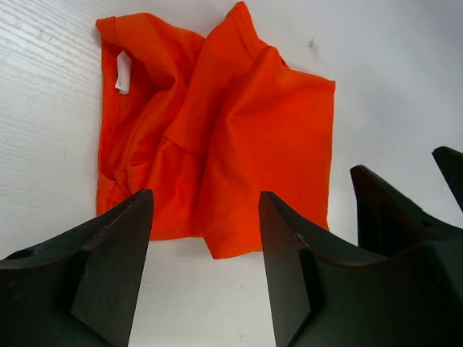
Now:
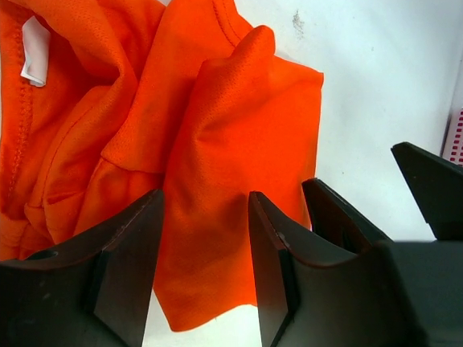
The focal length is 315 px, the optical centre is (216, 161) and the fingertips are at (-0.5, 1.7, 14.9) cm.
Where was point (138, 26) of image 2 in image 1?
[187, 52]
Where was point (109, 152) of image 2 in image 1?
[168, 133]
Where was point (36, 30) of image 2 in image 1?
[124, 59]
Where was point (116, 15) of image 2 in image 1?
[172, 46]
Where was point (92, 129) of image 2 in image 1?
[156, 119]
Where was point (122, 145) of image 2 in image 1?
[176, 129]
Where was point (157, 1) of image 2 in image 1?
[199, 35]
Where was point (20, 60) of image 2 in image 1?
[114, 78]
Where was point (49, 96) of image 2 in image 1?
[130, 100]
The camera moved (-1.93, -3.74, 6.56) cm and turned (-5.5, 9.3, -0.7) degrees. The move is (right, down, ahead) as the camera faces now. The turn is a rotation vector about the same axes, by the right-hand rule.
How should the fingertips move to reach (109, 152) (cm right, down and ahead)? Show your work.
Match in image 1: (168, 133)
Lens distortion: small
With the camera's turn undone = (168, 133) rotated by (5.5, -9.3, 0.7) degrees = (113, 99)
Disparity in y = 99 - 152 = -53 px
Pixels from centre = 99 - 161 = -62 px
Depth = (focal length * move down - pixels from centre * move ahead) / disparity = (315 * (-3.74) - (-62) * 6.56) / (-53) = (-1178.1 - (-406.72)) / (-53) = -771.38 / (-53) = 14.6 cm
Right of the camera = (x - centre x) * depth / focal length = (109 - 216) * 14.6 / 315 = -5.0 cm
Down from the camera = (y - centre y) * depth / focal length = (152 - 161) * 14.6 / 315 = -0.4 cm
From the fingertips = (right, down, depth) - fingertips = (-5.0, -0.4, 14.6) - (-0.5, 1.7, 14.9) = (-4.5, -2.1, -0.3) cm
Between the fingers? maybe
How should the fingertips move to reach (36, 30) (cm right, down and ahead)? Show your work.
Match in image 1: (124, 59)
Lens distortion: small, but the point shifts too little to triangulate reliably
Depth by eye ≈ 14.3 cm
Right of the camera = (x - centre x) * depth / focal length = (36 - 216) * 14.3 / 315 = -8.2 cm
Down from the camera = (y - centre y) * depth / focal length = (30 - 161) * 14.3 / 315 = -5.9 cm
From the fingertips = (right, down, depth) - fingertips = (-8.2, -5.9, 14.3) - (-0.5, 1.7, 14.9) = (-7.7, -7.6, -0.6) cm
Between the fingers? no
